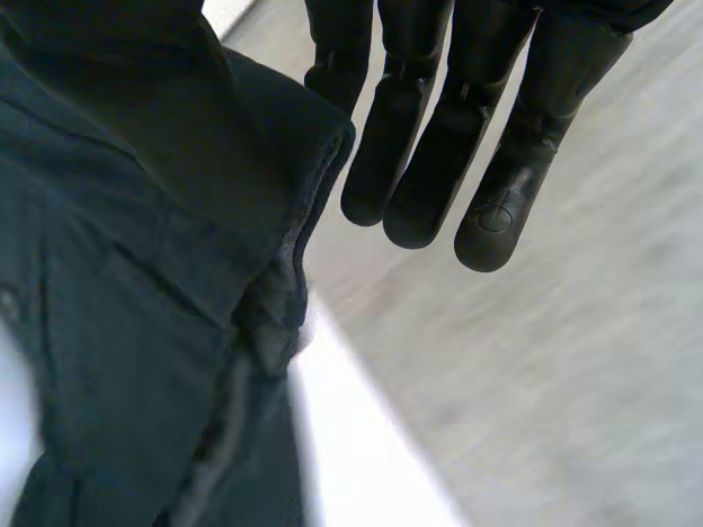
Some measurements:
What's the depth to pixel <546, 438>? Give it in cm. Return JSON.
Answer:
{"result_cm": 52.8}
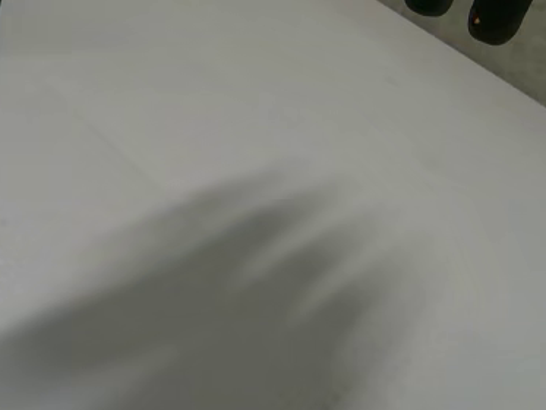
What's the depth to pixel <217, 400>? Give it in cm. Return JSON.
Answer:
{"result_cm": 17.1}
